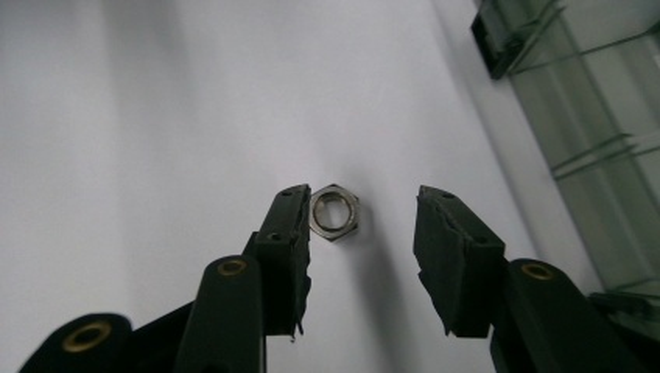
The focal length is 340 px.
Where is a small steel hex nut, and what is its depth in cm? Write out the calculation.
Pixel: (333, 193)
Opposite edges: (334, 184), (334, 240)
Size in the image = 240 − 184 = 56 px
Physical size ≈ 2.2 cm
Distance = focal length × physical size / size in the image = 340 × 2.2 / 56 = 13.4 cm
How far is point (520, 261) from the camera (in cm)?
6.7
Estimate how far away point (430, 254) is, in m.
0.086
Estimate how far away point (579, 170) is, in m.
0.119
